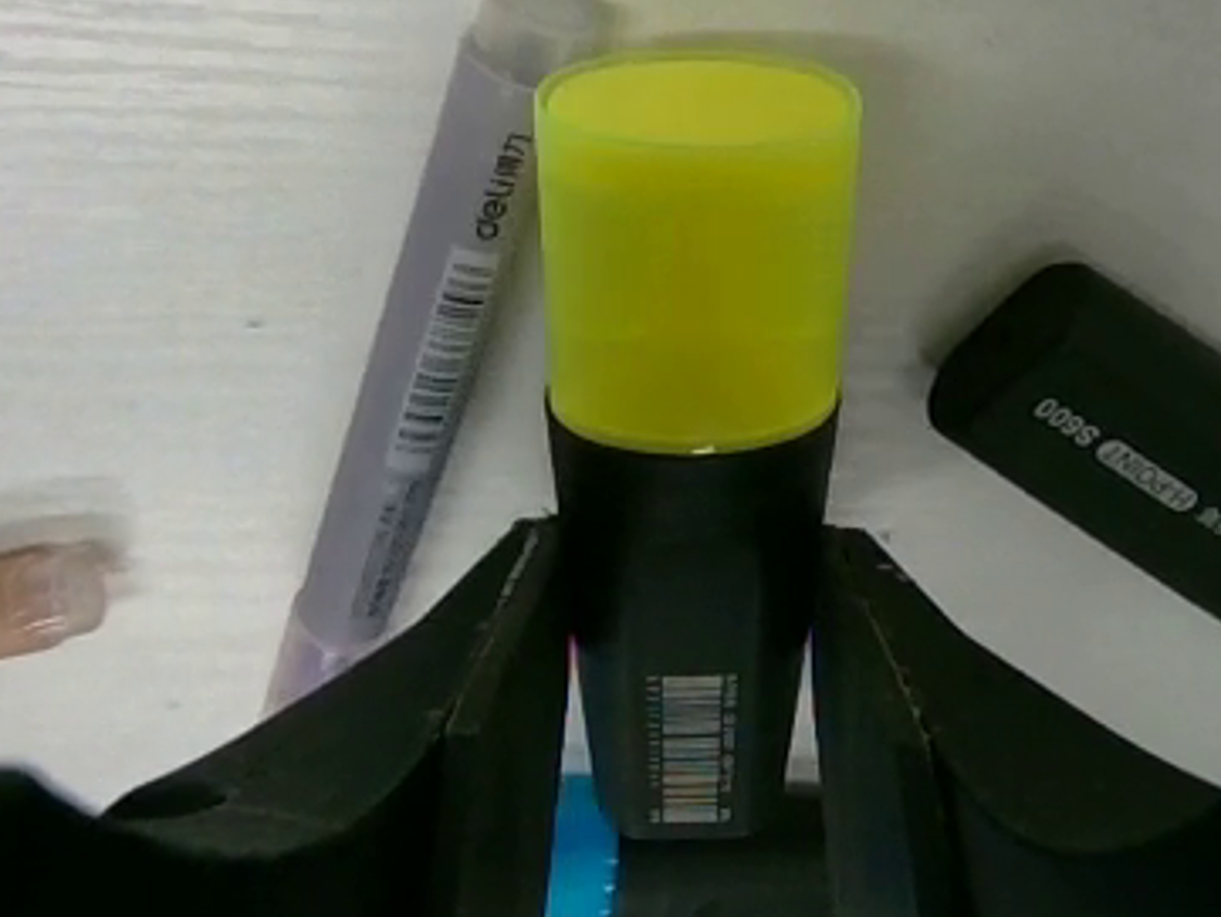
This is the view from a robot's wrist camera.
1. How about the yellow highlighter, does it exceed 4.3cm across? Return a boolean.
false
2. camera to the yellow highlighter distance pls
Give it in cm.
10.3
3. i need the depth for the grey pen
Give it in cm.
11.7
